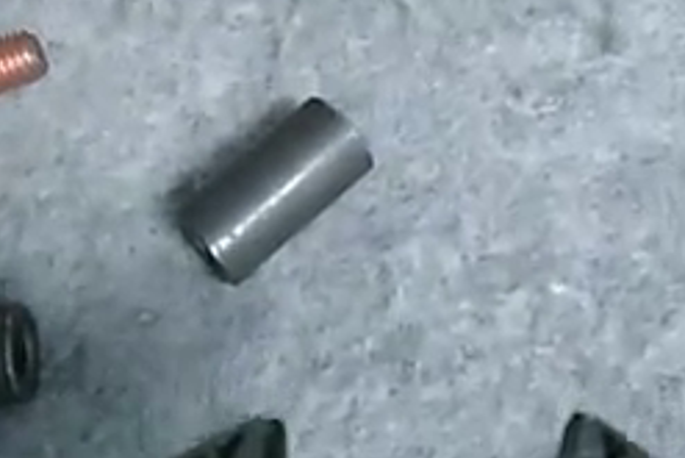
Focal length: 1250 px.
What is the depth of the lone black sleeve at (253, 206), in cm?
22.2
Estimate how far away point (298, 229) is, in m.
0.224
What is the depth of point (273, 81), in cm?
24.2
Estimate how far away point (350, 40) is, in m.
0.245
